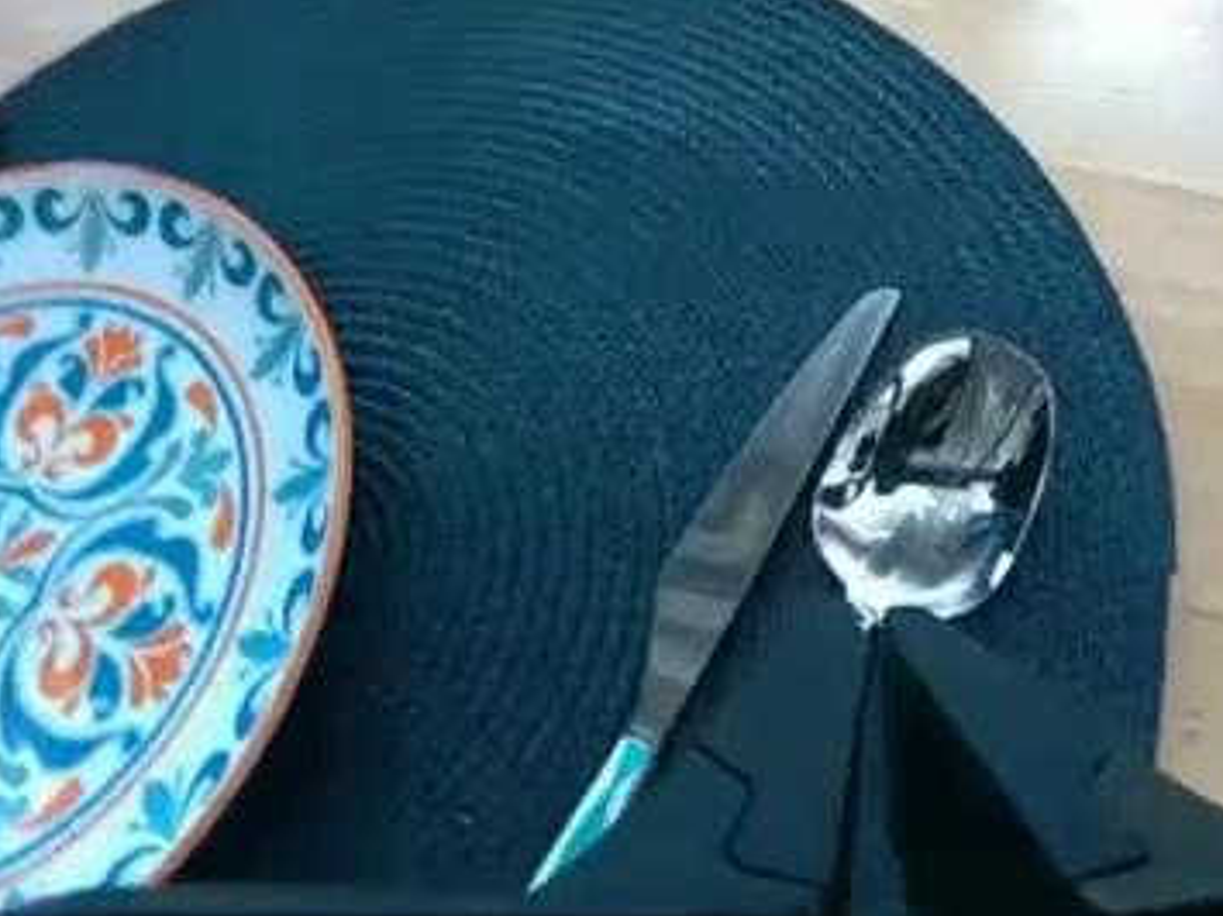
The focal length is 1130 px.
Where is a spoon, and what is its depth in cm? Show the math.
Position in the image: (925, 497)
Opposite edges: (833, 441), (1032, 520)
Size in pixels = √((1032 − 833)² + (520 − 441)²) = 214 px
Actual size ≈ 4.1 cm
Depth = focal length × actual size ÷ size in pixels = 1130 × 4.1 ÷ 214 = 21.6 cm
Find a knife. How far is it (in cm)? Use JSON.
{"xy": [725, 580], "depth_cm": 23.0}
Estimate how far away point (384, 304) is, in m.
0.276
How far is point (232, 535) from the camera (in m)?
0.244
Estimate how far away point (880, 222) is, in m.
0.260
